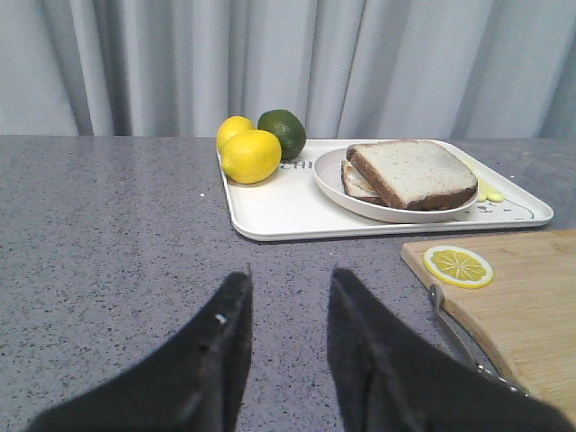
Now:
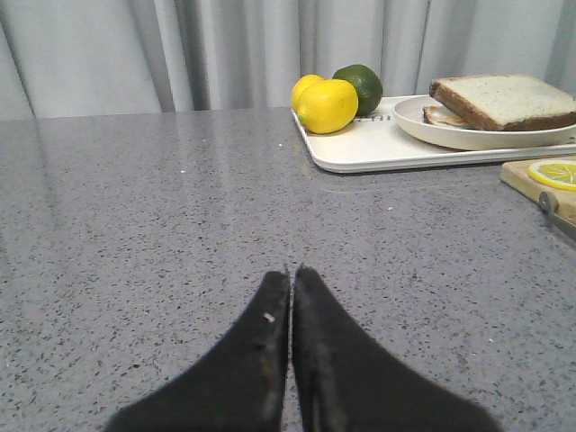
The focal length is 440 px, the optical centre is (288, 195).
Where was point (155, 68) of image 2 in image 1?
[72, 89]
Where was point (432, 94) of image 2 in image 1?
[349, 158]
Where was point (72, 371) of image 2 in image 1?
out of view
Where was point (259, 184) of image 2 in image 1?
[176, 251]
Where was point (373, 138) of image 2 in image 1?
[293, 193]
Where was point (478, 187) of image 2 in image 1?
[380, 266]
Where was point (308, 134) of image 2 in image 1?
[231, 185]
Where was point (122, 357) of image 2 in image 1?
out of view
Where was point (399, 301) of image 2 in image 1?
[296, 416]
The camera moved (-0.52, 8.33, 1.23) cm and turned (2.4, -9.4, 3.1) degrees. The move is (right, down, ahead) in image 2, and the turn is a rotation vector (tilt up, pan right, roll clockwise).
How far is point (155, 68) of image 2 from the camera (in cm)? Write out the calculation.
Match in image 1: (72, 89)
Lens distortion: small
Without the rotation = (72, 89) rotated by (-2.4, 9.4, -3.1) degrees = (153, 123)
Parallax in y = 123 - 68 = 55 px
Pixels from centre = 123 - 195 = -72 px
Depth = (focal length · move down - pixels from centre · move ahead) / parallax = (440 · 8.33 - (-72) · 1.23) / 55 = (3665.2 - (-88.56)) / 55 = 3753.76 / 55 = 68.3 cm
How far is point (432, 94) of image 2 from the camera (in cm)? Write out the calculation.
Match in image 1: (349, 158)
Lens distortion: small
Without the rotation = (349, 158) rotated by (-2.4, 9.4, -3.1) degrees = (423, 170)
Parallax in y = 170 - 94 = 76 px
Pixels from centre = 170 - 195 = -25 px
Depth = (focal length · move down - pixels from centre · move ahead) / parallax = (440 · 8.33 - (-25) · 1.23) / 76 = (3665.2 - (-30.75)) / 76 = 3695.95 / 76 = 48.6 cm
